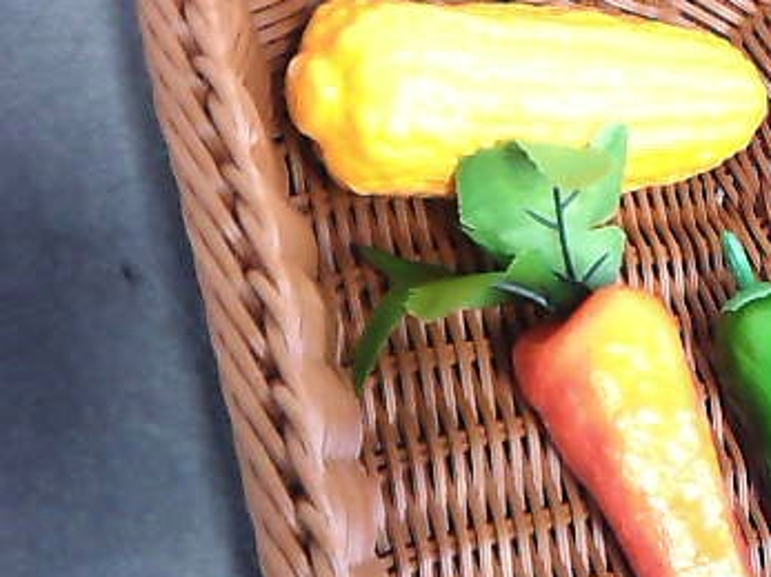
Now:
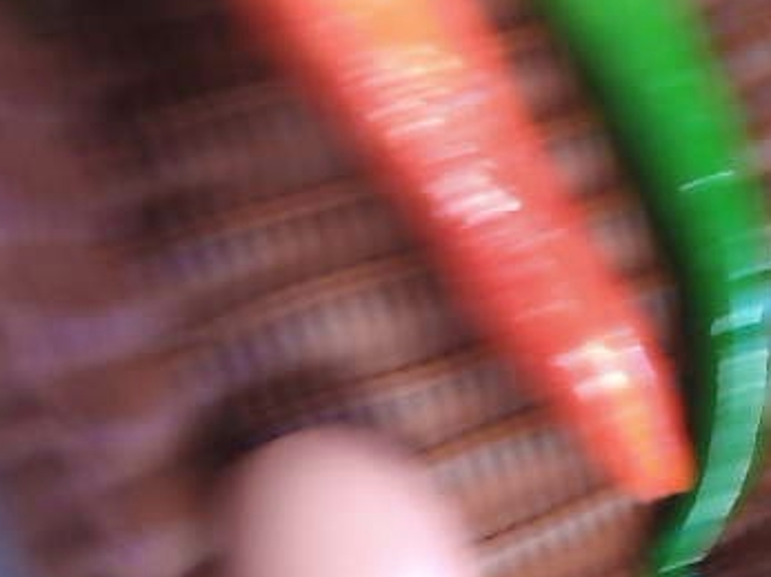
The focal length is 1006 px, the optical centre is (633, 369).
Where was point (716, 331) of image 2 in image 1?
out of view
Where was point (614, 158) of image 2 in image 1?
[765, 498]
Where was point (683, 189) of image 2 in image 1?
out of view
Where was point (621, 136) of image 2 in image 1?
out of view
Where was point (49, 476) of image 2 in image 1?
out of view
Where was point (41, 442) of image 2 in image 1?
out of view
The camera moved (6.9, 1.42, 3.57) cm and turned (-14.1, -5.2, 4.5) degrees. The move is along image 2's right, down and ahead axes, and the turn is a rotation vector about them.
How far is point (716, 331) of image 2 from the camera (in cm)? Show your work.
Match in image 1: out of view, so can't triangulate
Depth ≈ 23.8 cm
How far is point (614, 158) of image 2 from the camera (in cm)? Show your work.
Match in image 1: (765, 498)
Lens distortion: small
Corrected for the turn = (765, 498) rotated by (14.1, 5.2, -4.5) degrees = (860, 235)
Shift in x = 860 - 614 = 246 px
Pixels from centre = 860 - 633 = 227 px
Depth = (focal length * move right - pixels from centre * move ahead) / shift = (1006 * 6.9 - 227 * 3.57) / 246 = (6941.4 - 810.39) / 246 = 6131.01 / 246 = 24.9 cm
